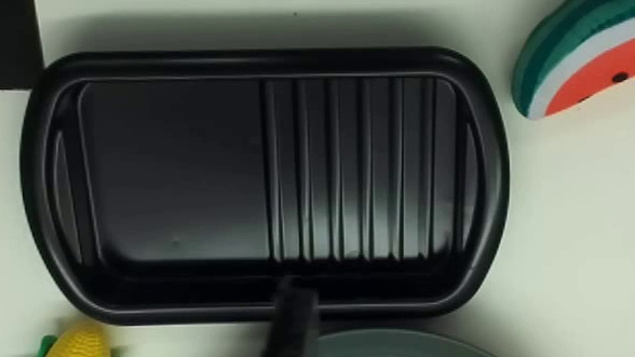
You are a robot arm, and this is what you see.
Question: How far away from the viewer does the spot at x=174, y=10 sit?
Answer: About 42.4 cm.

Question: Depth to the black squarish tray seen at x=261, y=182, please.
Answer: About 45.0 cm.

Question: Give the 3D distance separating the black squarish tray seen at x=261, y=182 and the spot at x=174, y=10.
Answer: About 10.3 cm.

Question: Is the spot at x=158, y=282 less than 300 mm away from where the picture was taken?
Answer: Nope.

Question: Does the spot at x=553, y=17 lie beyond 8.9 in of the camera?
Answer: Yep.

